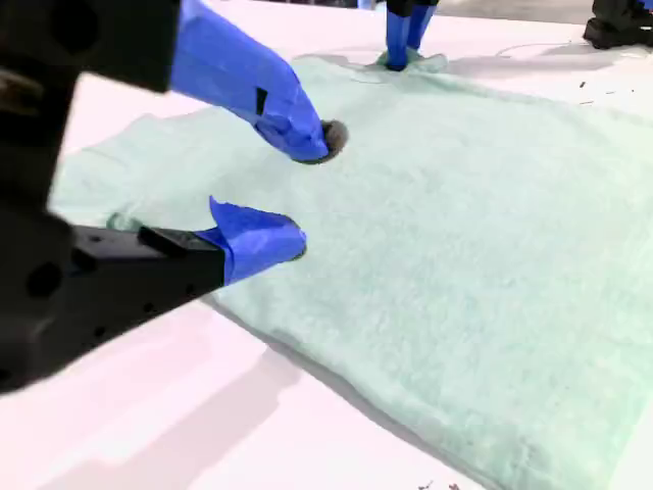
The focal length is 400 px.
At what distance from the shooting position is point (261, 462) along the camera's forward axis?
0.184 meters

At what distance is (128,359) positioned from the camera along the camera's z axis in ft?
0.768

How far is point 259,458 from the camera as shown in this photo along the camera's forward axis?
0.186 m

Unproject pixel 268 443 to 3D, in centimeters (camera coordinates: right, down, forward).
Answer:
(-2.9, 9.2, 19.0)

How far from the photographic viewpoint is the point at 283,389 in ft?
0.692

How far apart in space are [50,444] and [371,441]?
0.161 m

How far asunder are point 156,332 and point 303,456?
12.1 cm

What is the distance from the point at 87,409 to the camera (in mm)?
213

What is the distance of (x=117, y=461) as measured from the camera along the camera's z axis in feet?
0.625

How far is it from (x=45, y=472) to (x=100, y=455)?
0.025 metres

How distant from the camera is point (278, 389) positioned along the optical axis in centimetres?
21.1

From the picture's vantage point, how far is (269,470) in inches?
7.14

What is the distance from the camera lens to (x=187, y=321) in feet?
0.825

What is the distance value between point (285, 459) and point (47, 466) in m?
0.116

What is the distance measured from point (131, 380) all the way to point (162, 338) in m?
0.029

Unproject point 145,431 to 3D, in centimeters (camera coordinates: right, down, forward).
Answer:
(-9.3, 9.1, 20.1)

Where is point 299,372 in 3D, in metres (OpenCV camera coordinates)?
(-0.016, 0.066, 0.217)
